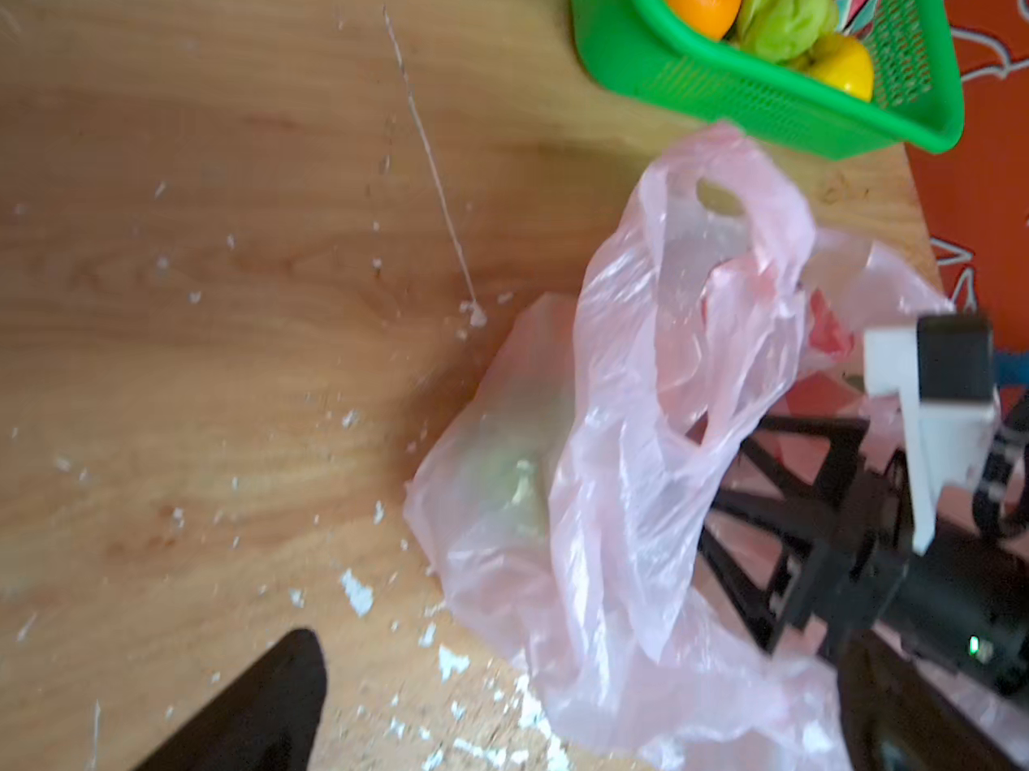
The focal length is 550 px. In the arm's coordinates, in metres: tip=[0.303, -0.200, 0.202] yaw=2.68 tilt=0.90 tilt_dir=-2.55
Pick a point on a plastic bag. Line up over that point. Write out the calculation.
Plastic bag: at (561, 493)
Going straight down, the gripper lands at: (354, 570)
Offset right in the picture ≈ 0.045 m
Offset up in the picture ≈ 0.029 m
Picture right, in the arm's axes = (cos(yaw), sin(yaw)) = (cos(2.68), sin(2.68)) = (-0.895, 0.445)
Picture up, in the arm's axes = (-sin(yaw), cos(yaw)) = (-0.445, -0.895)
Move = offset right * picture right + offset up * picture up = 0.045 * (-0.895, 0.445) + 0.029 * (-0.445, -0.895) = (-0.053, -0.006) m
Goal = tip + move = (0.303, -0.200) + (-0.053, -0.006) = (0.250, -0.206) m
Distance to move = sqrt((-0.053)^2 + (-0.006)^2) = 0.053 m
Lined up to begin with (within 0.02 m)? 0.053 >= 0.02, so no
